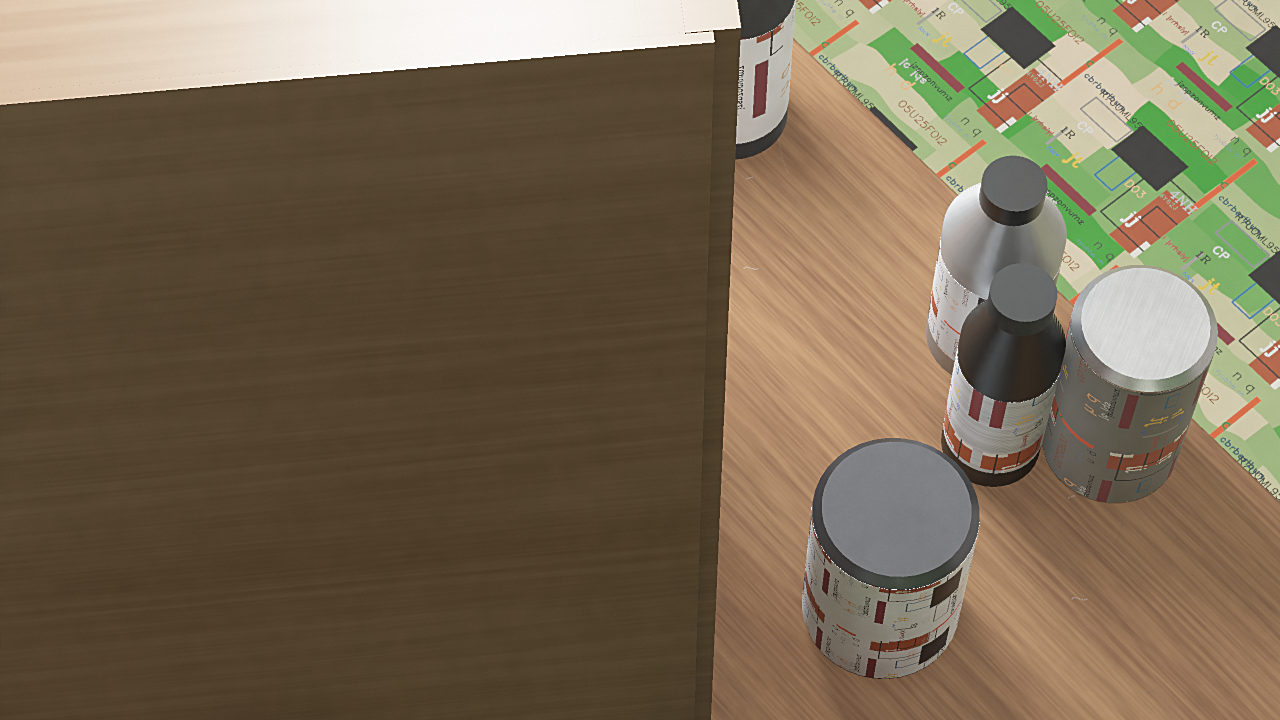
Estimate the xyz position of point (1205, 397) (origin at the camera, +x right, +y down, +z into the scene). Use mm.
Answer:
(477, 32, 2453)

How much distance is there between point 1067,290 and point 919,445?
4.058 ft

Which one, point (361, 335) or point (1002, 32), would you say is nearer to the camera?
point (361, 335)

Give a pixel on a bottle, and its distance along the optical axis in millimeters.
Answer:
(1005,378), 1315 millimeters

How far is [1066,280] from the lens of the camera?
98.78 inches

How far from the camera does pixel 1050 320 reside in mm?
1297

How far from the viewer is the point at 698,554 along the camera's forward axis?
3.460 ft

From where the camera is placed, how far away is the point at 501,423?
0.950 meters

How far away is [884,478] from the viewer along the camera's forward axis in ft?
4.223

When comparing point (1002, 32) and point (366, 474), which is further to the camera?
point (1002, 32)

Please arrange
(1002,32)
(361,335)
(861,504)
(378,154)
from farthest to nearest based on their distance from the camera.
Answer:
(1002,32)
(861,504)
(361,335)
(378,154)

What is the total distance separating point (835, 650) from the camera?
4.415 ft

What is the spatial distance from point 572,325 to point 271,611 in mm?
223

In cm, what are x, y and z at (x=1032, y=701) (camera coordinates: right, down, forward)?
(18.3, 15.9, 135.4)

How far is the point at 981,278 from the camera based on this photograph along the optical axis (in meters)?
1.349

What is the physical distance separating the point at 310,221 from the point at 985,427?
590 mm

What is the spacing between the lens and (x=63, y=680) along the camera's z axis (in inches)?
43.12

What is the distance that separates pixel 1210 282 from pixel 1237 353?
7.2cm
